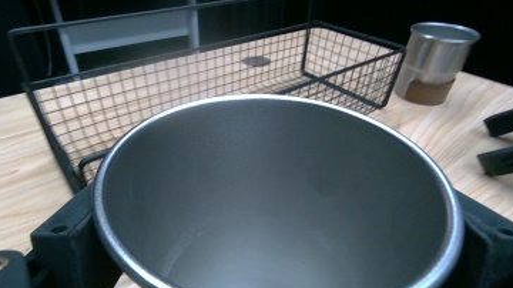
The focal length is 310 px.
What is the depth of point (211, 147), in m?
0.107
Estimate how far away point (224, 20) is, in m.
2.273
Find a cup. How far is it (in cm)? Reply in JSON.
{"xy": [441, 42], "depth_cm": 36.4}
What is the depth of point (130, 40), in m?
1.737
